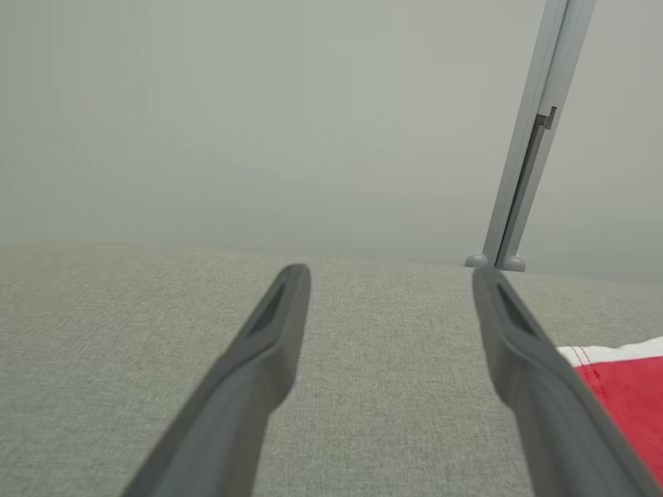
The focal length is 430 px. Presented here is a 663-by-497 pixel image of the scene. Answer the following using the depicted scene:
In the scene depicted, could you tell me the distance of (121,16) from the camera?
62.3 centimetres

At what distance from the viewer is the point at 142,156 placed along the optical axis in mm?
716

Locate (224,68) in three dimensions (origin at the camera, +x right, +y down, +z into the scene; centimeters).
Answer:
(-15.0, -25.8, 63.8)

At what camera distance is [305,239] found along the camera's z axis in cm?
75.3

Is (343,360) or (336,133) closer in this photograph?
(343,360)

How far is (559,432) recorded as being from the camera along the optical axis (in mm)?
61

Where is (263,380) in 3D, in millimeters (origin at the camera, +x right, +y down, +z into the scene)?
(-12, 23, 77)

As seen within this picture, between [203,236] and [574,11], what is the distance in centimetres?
67.6

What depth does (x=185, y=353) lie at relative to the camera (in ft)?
0.990

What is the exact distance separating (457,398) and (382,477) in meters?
0.073

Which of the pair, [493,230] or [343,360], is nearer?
[343,360]

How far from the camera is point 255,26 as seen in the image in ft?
1.991

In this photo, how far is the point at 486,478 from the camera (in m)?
0.213

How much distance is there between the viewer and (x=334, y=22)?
59.1 centimetres

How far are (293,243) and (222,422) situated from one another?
693mm

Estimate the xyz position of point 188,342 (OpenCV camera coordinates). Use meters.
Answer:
(-0.096, 0.065, 0.312)

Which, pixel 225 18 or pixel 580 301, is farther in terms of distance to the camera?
pixel 225 18

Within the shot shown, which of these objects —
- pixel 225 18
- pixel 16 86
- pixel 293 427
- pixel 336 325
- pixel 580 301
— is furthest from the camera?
pixel 16 86

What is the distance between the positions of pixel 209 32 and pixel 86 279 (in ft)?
1.302

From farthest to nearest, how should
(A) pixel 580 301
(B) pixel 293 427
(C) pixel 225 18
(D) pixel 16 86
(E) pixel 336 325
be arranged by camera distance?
(D) pixel 16 86, (C) pixel 225 18, (A) pixel 580 301, (E) pixel 336 325, (B) pixel 293 427

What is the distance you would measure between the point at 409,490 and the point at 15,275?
14.70 inches

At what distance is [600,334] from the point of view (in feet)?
1.056

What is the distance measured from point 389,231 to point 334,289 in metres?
0.366
